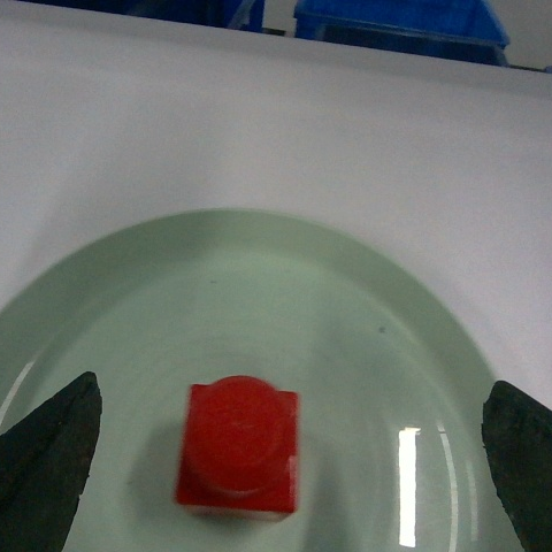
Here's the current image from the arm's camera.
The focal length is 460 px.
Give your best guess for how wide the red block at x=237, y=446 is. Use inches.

1.1 inches.

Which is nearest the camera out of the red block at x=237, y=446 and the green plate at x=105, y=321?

The red block.

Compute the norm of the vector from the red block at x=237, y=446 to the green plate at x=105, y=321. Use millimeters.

91 millimeters.

